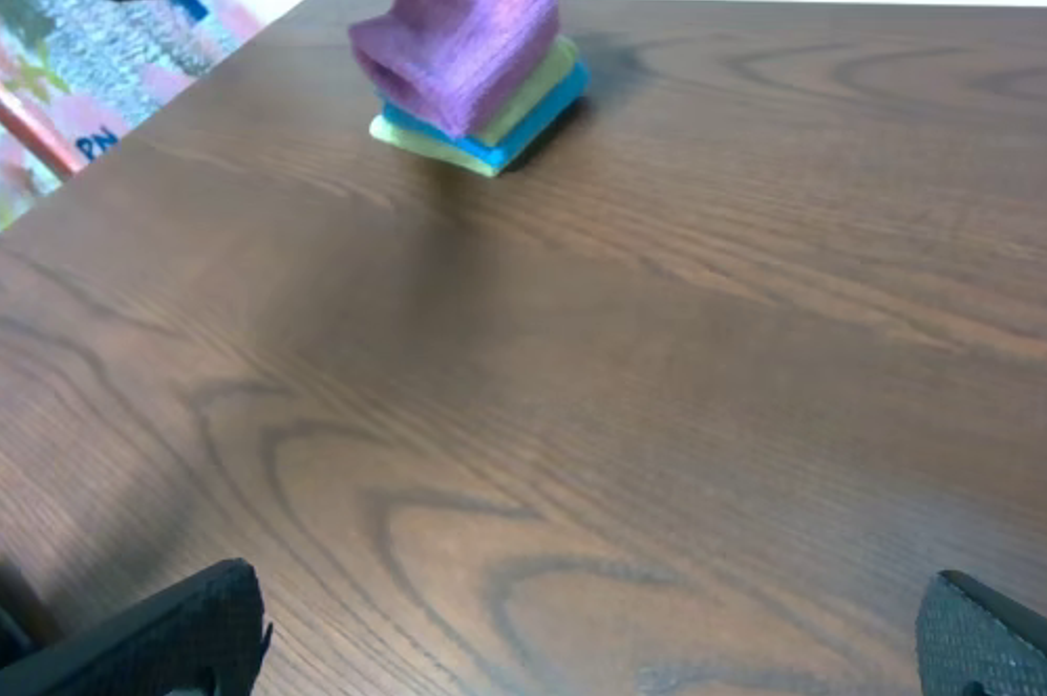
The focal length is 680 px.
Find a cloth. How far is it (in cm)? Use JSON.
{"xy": [450, 51], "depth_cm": 50.5}
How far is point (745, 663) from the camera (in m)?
0.301
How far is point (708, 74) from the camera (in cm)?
58.3
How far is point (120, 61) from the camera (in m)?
1.017
